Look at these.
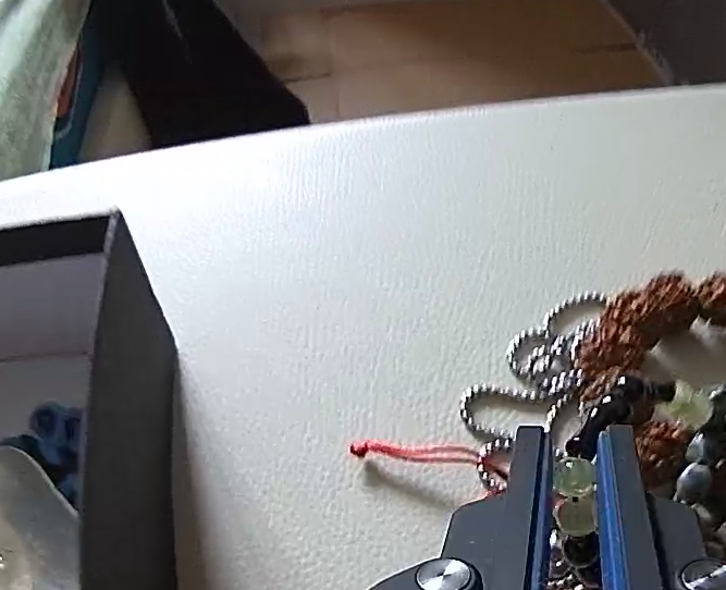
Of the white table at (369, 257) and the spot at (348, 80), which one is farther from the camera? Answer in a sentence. Of the spot at (348, 80) and the white table at (369, 257), the one farther from the camera is the spot at (348, 80).
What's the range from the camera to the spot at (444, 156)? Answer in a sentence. From where the picture was taken, the spot at (444, 156) is about 25.9 cm away.
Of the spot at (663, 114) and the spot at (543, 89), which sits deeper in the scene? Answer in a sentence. Measured from the camera, the farther of the spot at (663, 114) and the spot at (543, 89) is the spot at (543, 89).
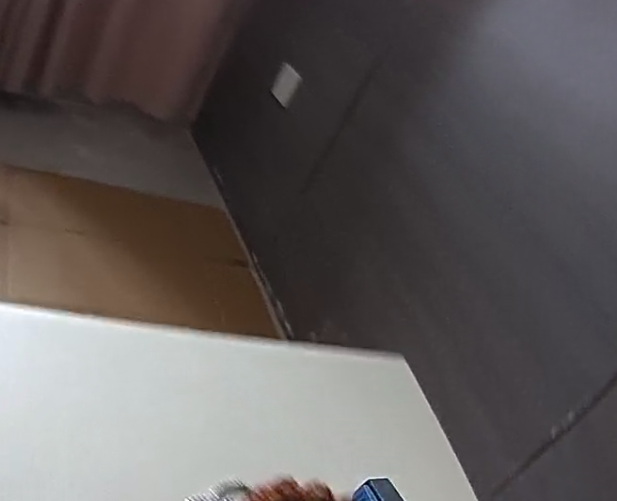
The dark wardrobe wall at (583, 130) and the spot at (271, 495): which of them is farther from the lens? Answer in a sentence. Of the dark wardrobe wall at (583, 130) and the spot at (271, 495), the one sitting further away is the dark wardrobe wall at (583, 130).
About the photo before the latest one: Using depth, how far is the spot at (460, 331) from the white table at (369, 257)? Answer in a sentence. The actual distance between the spot at (460, 331) and the white table at (369, 257) is close to 4.3 cm.
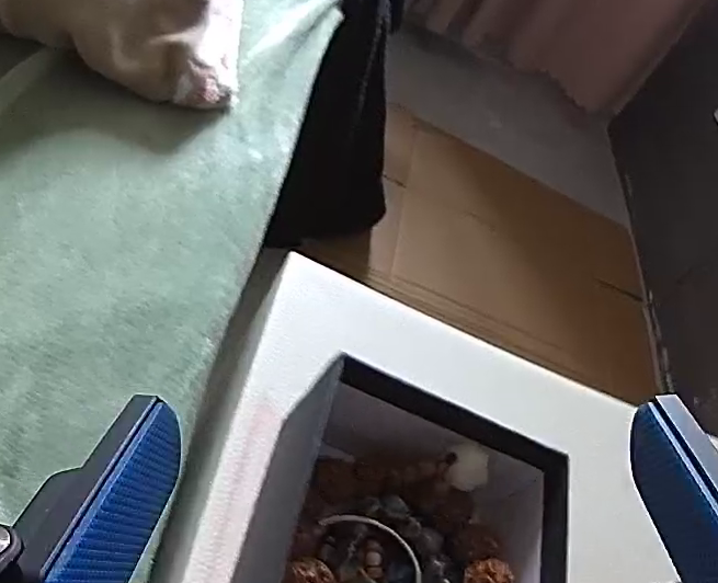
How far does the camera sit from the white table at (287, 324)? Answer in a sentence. From the lens, the white table at (287, 324) is about 31.0 cm away.
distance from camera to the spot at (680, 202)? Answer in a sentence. Judging by eye, the spot at (680, 202) is 129.9 cm from the camera.
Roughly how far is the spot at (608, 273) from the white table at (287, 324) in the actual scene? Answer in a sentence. The Euclidean distance from the spot at (608, 273) to the white table at (287, 324) measures 112.3 cm.
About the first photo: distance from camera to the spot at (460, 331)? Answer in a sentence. In camera coordinates, the spot at (460, 331) has a depth of 20.8 cm.
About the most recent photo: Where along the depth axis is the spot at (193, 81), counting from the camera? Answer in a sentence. The spot at (193, 81) appears at a camera distance of 35.5 cm.
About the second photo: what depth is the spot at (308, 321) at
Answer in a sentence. The scene depth at the spot at (308, 321) is 112.7 cm.
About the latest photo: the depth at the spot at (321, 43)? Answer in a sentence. Relative to the camera, the spot at (321, 43) sits at a depth of 51.2 cm.
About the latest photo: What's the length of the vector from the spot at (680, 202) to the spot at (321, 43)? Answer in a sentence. The estimated distance from the spot at (321, 43) to the spot at (680, 202) is 105.8 cm.
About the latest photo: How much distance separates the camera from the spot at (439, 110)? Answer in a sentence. The estimated depth of the spot at (439, 110) from the camera is 139.5 cm.
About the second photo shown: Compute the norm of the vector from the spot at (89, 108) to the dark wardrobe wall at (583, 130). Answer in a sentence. The distance of the spot at (89, 108) from the dark wardrobe wall at (583, 130) is about 135.3 cm.
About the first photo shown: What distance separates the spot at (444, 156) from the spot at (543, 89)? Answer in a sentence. The real-world distance between the spot at (444, 156) and the spot at (543, 89) is approximately 83.4 cm.
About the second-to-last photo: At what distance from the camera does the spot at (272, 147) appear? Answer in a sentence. The distance from the camera to the spot at (272, 147) comes out to 136.2 cm.
